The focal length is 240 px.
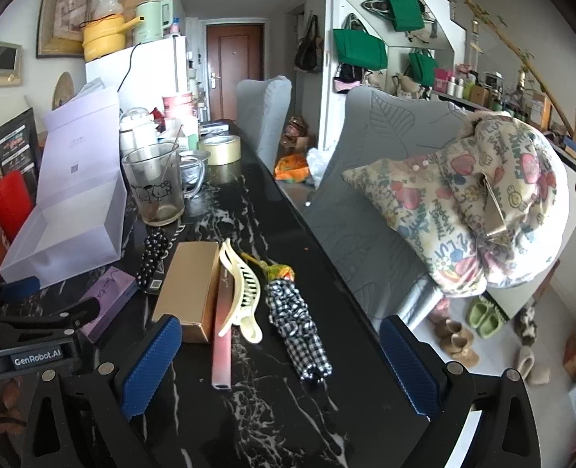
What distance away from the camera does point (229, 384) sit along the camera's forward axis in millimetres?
154

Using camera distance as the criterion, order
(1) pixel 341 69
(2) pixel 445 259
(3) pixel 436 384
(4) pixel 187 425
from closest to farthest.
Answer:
(3) pixel 436 384 < (4) pixel 187 425 < (2) pixel 445 259 < (1) pixel 341 69

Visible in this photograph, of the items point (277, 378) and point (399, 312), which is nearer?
point (277, 378)

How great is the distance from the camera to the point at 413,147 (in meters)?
0.374

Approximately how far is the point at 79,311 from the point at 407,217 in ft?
1.144

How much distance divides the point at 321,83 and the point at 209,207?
1.949m

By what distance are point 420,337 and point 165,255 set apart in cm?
113.8

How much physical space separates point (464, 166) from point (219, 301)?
12.48 inches

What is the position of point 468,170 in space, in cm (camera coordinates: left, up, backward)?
(-21.6, 7.9, -22.3)

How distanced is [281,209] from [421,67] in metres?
2.263

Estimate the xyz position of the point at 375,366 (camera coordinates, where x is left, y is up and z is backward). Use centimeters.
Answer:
(-7.7, -11.4, -17.6)

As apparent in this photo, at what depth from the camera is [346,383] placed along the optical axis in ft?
0.541

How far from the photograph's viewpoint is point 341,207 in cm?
51.0

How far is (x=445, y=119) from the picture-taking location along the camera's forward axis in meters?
0.330

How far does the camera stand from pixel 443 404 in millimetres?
47

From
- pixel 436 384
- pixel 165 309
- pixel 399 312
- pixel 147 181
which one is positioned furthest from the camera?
pixel 399 312

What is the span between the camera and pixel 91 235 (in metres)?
0.228

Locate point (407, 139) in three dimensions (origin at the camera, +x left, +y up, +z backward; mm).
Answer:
(-225, 179, -387)

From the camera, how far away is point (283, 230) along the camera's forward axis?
32.9cm

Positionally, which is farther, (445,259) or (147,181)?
(147,181)

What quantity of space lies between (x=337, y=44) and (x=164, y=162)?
183.7cm

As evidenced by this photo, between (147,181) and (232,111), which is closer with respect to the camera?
(147,181)

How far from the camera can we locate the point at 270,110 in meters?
0.589
